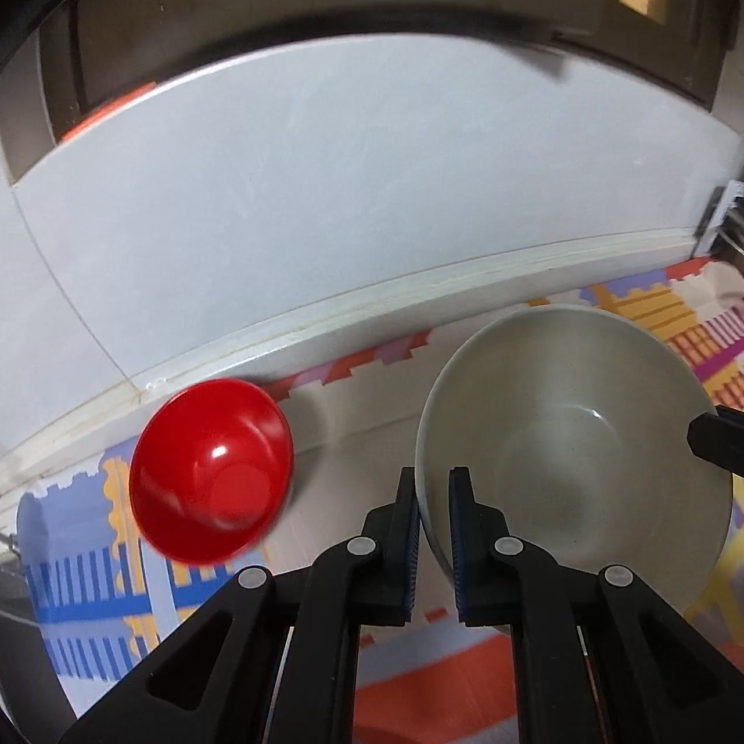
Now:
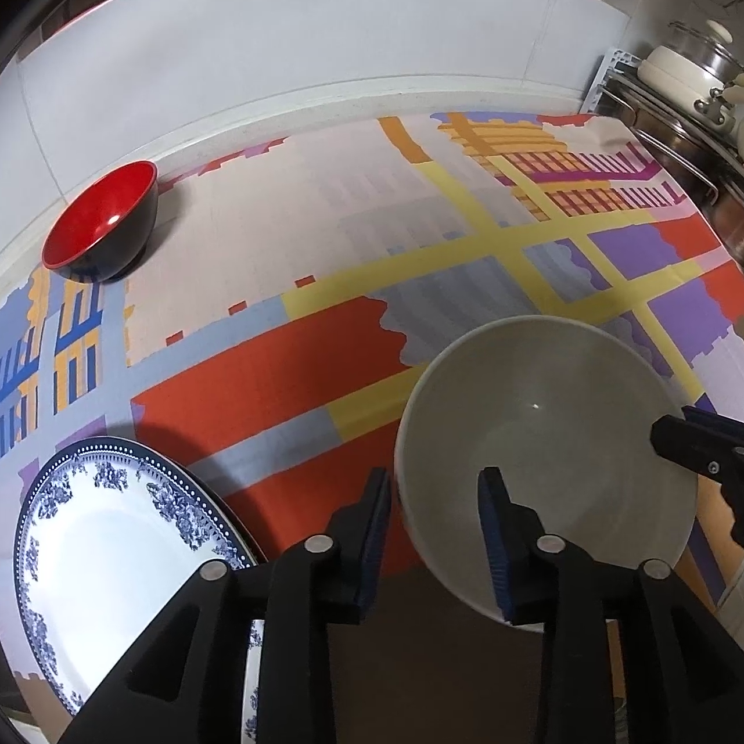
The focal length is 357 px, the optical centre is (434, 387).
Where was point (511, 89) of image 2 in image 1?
[644, 244]
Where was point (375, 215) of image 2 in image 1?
hidden
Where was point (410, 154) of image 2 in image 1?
hidden
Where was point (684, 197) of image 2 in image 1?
out of view
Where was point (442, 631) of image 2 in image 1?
out of view
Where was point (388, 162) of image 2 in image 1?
hidden
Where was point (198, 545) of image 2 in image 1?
out of view
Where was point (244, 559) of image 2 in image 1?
out of view
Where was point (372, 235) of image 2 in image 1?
hidden
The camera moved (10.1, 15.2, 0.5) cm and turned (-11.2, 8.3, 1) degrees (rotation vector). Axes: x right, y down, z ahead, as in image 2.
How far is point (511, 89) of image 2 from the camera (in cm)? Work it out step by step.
Same point in image 1: (644, 244)
Lens distortion: too large to triangulate
Estimated depth ≈ 35.2 cm
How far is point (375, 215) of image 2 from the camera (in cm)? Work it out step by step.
Same point in image 1: hidden, so can't triangulate
Estimated depth ≈ 25.5 cm
